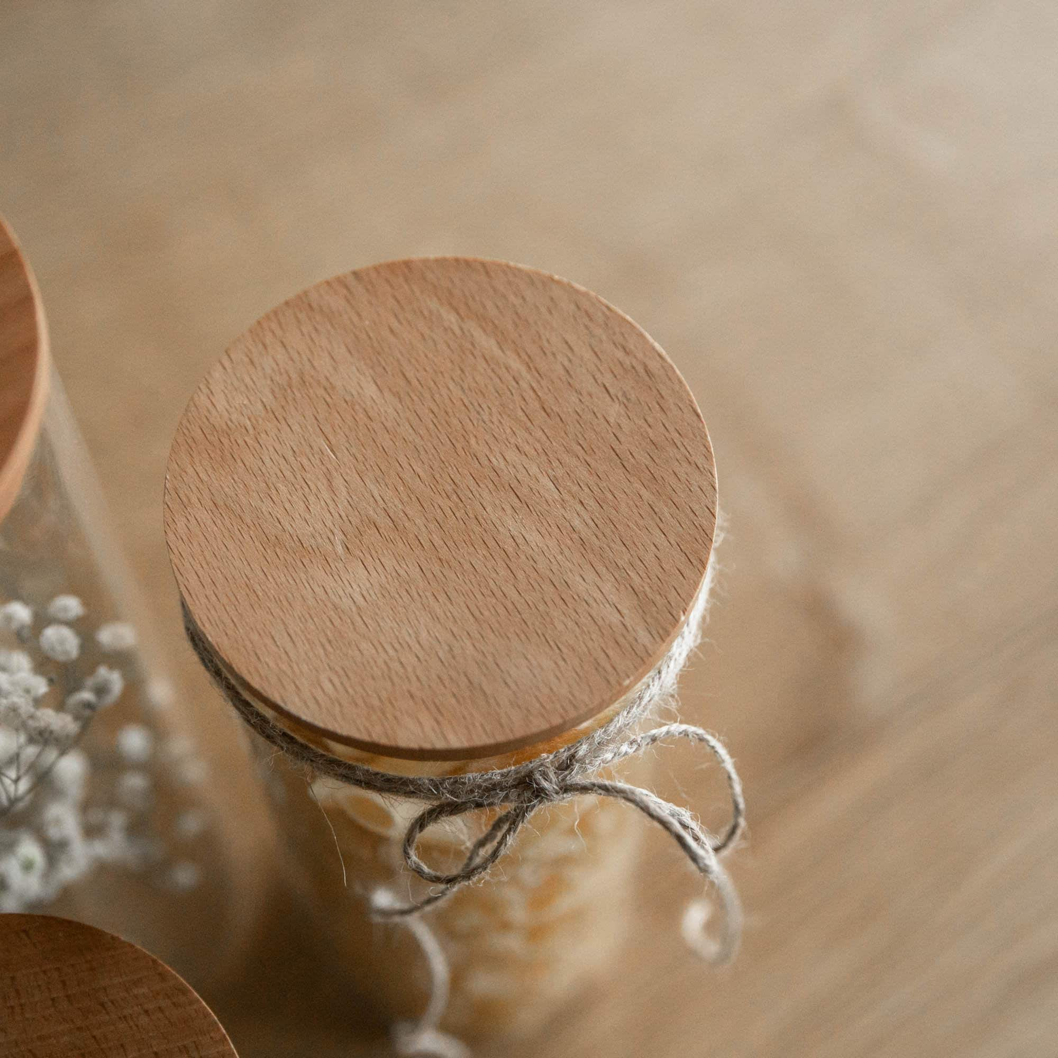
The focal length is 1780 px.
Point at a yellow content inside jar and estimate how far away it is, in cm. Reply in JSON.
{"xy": [483, 918], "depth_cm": 33.8}
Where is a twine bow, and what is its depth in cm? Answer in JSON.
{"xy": [539, 788], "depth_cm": 28.6}
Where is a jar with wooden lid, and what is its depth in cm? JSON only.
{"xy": [445, 596], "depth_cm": 28.1}
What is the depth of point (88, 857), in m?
0.378
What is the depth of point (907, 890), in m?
0.408
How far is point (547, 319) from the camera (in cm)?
30.5
